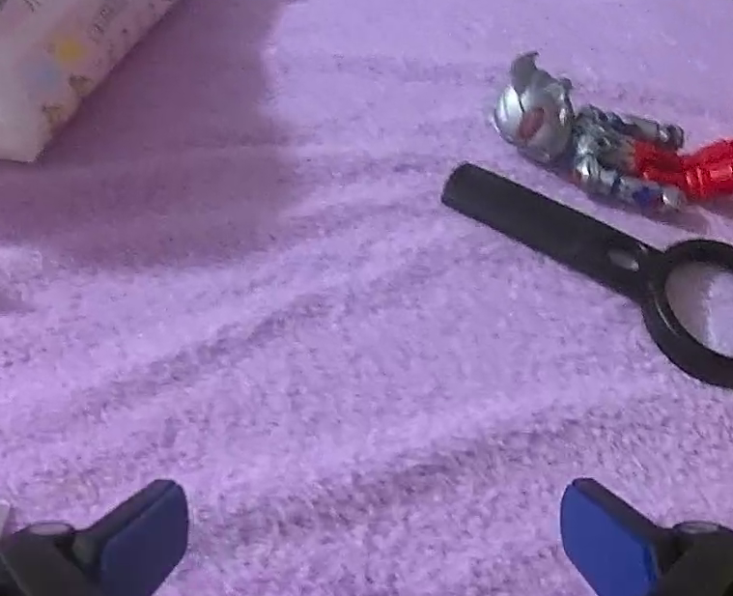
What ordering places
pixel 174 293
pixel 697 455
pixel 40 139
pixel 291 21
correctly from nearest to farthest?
pixel 697 455
pixel 174 293
pixel 40 139
pixel 291 21

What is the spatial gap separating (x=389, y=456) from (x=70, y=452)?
0.314ft

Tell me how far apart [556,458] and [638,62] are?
0.748ft

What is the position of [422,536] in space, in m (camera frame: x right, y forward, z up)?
(0.015, 0.191, -0.066)

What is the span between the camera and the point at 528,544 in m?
0.19

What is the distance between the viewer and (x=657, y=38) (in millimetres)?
353

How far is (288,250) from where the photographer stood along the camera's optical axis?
249mm

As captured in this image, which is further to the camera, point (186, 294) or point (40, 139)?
point (40, 139)

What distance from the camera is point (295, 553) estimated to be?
186mm

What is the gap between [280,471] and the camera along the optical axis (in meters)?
0.20

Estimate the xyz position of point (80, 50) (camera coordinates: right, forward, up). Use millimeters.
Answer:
(-120, 271, 104)

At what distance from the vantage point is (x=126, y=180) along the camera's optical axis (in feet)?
0.88

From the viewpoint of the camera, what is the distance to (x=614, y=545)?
110 millimetres

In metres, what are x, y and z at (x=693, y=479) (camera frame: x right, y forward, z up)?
(0.103, 0.203, -0.057)

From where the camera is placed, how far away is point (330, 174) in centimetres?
27.3

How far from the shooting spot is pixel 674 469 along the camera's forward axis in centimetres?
20.5

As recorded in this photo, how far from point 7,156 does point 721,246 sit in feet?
0.95

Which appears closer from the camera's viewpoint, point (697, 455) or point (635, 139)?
point (697, 455)

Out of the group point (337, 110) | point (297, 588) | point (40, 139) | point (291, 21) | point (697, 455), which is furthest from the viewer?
point (291, 21)

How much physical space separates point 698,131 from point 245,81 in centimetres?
21.0

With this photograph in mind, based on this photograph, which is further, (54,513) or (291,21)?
(291,21)

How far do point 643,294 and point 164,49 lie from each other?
9.46 inches

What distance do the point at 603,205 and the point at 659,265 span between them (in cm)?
4.1
